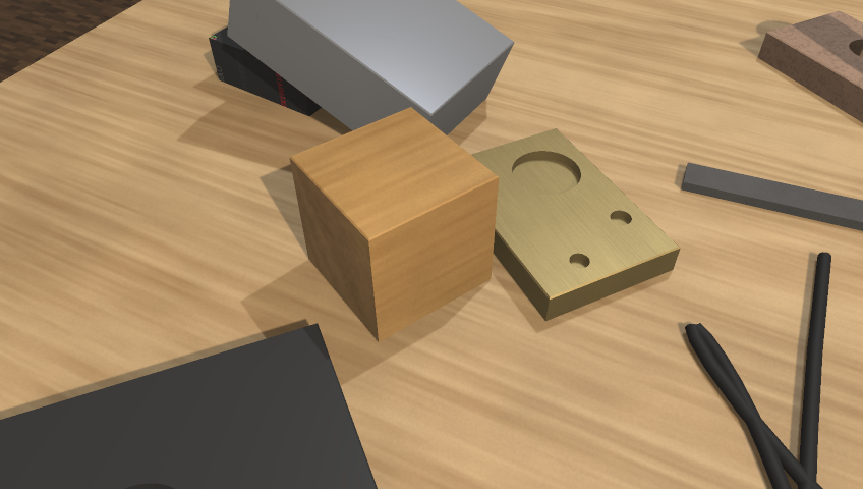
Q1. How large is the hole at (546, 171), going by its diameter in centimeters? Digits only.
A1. 2.6

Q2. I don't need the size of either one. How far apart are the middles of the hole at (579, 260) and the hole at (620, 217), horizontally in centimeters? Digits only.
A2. 2.7

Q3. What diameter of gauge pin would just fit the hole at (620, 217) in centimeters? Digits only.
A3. 0.7

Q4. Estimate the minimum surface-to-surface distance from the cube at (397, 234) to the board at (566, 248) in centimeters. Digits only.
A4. 0.7

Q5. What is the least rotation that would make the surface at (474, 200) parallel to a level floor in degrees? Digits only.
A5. 90

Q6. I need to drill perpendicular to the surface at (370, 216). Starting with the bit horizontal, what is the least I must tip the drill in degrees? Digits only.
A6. 90

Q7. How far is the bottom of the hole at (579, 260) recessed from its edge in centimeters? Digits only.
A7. 0.3

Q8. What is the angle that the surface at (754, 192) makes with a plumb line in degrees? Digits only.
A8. 89

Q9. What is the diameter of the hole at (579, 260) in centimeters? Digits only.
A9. 0.7

